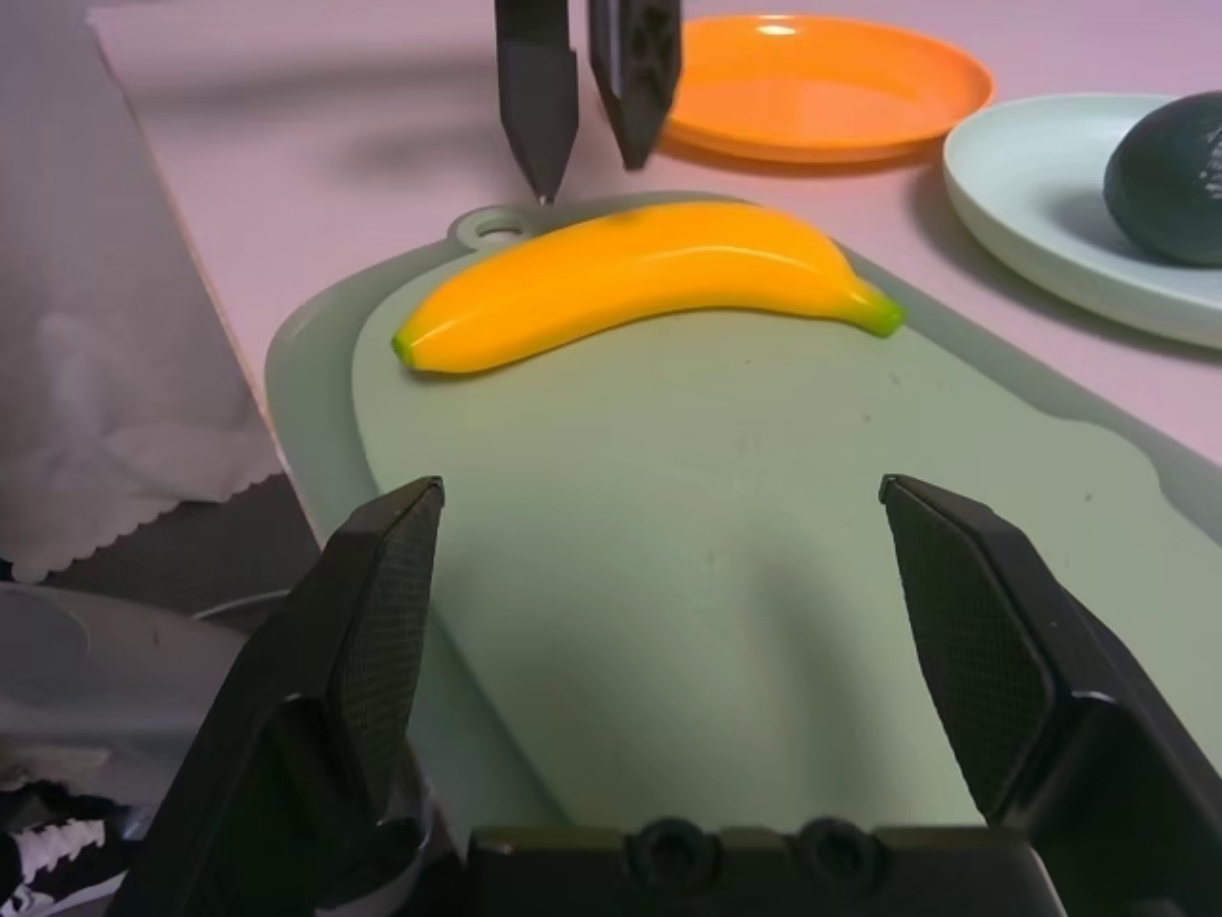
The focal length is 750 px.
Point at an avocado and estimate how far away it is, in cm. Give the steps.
Position in the image: (1165, 170)
Opposite edges: (1162, 107), (1162, 255)
Size in pixels = 255 - 107 = 148 px
True size ≈ 4.8 cm
Distance = focal length × true size / size in pixels = 750 × 4.8 / 148 = 24.3 cm
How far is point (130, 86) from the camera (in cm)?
41.6
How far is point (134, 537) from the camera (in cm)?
117.5
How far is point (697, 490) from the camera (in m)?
0.206
